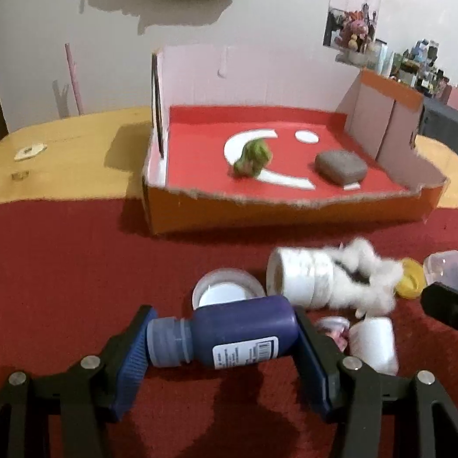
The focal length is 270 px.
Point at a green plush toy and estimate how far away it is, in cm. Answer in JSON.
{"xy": [252, 157], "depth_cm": 22.7}
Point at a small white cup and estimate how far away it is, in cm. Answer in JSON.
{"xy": [373, 344], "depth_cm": 11.6}
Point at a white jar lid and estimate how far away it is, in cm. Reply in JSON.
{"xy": [227, 289], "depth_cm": 15.9}
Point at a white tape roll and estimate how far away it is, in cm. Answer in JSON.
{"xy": [301, 283], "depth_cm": 13.1}
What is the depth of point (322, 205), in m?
0.163
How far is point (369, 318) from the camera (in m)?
0.138
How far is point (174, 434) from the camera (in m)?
0.103
